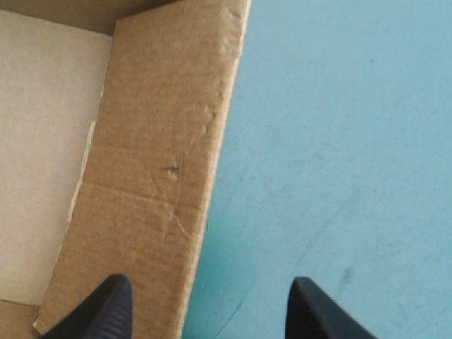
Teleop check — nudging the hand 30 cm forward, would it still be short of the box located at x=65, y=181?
No.
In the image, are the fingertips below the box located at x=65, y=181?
Yes.
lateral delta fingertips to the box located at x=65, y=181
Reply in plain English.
I need to move sideways to line up with the box located at x=65, y=181, and the move is 8.8 cm left.
